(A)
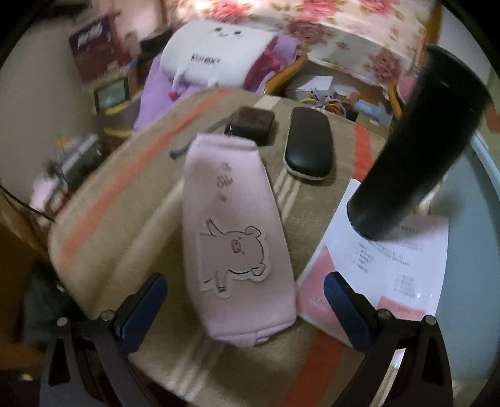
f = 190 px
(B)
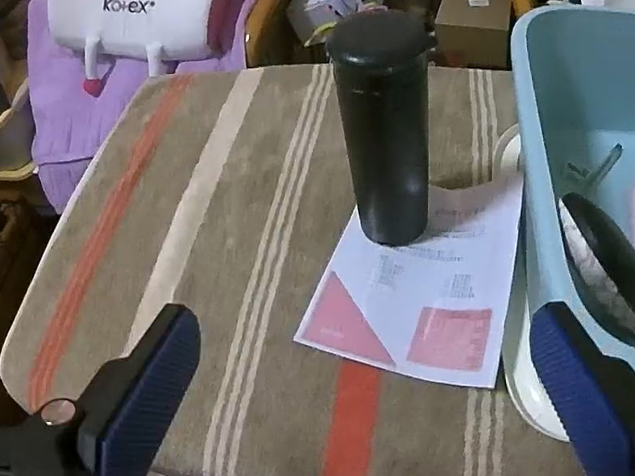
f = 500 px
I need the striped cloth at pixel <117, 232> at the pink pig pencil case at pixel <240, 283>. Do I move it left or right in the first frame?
right
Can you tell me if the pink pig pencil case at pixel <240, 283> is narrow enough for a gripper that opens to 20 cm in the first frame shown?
yes
